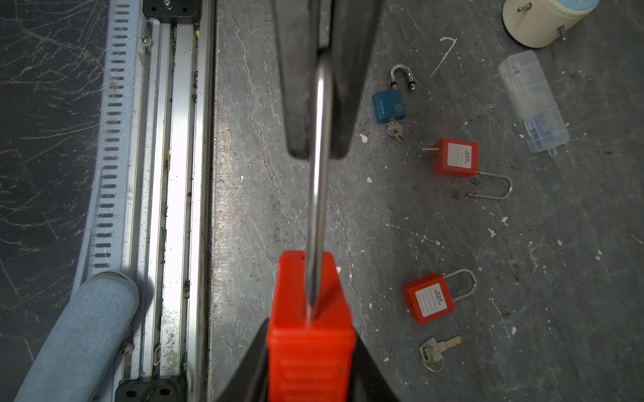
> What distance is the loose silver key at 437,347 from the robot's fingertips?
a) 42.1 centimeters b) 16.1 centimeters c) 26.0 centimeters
c
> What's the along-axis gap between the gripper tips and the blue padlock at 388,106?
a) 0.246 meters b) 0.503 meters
a
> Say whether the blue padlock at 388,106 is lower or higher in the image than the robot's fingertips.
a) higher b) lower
a
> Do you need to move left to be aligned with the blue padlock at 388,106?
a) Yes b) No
b
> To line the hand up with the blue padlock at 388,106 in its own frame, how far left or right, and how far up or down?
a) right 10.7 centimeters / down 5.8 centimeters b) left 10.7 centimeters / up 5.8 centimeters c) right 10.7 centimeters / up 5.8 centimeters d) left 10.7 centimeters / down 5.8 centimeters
c
